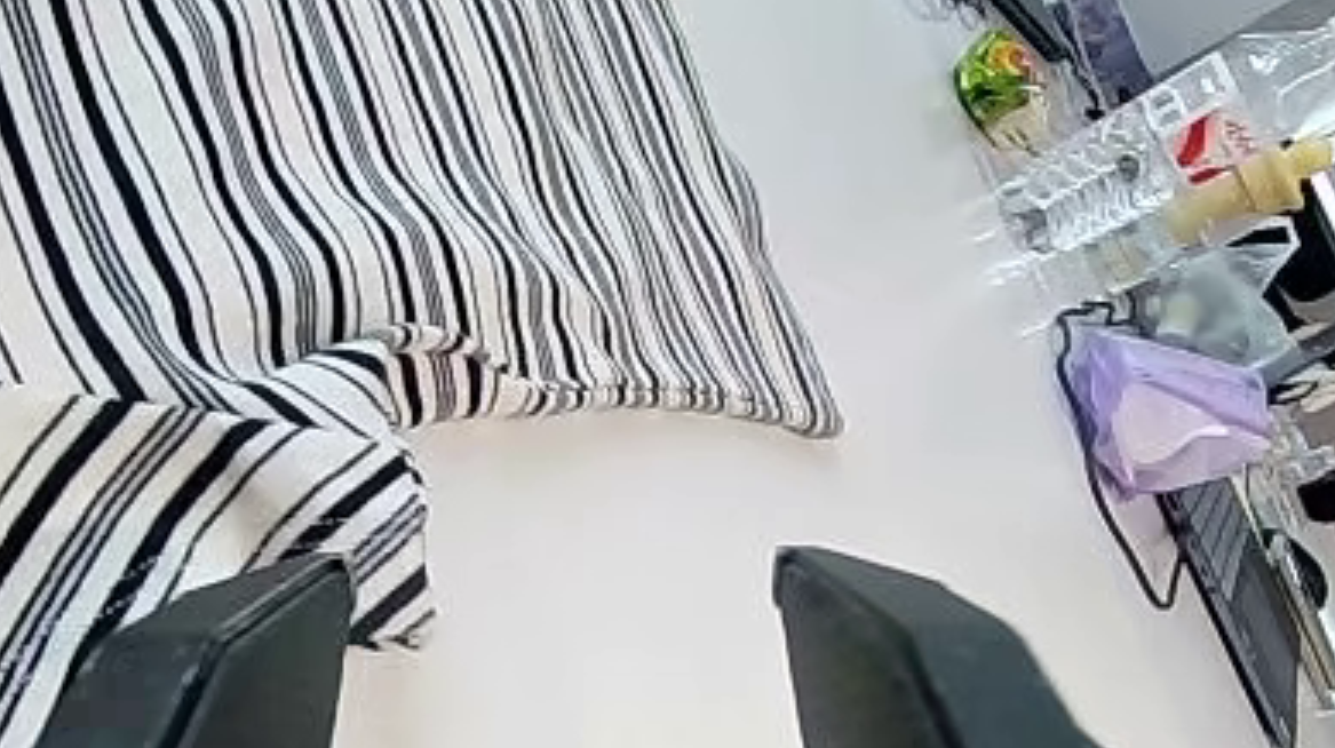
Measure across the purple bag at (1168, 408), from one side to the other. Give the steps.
Real span: about 9.0 cm
Edge pixels: (1168, 348), (1168, 488)
Span in the image = 488 - 348 = 140 px
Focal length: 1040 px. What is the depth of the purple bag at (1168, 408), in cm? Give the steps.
Distance from the camera = focal length * real span / span in the image = 1040 * 9.0 / 140 = 66.9 cm
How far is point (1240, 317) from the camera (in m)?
0.951
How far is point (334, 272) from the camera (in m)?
0.207
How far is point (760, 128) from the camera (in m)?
0.429
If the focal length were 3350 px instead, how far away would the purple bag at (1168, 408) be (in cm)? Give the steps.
Distance from the camera = focal length * real span / span in the image = 3350 * 9.0 / 140 = 215.4 cm
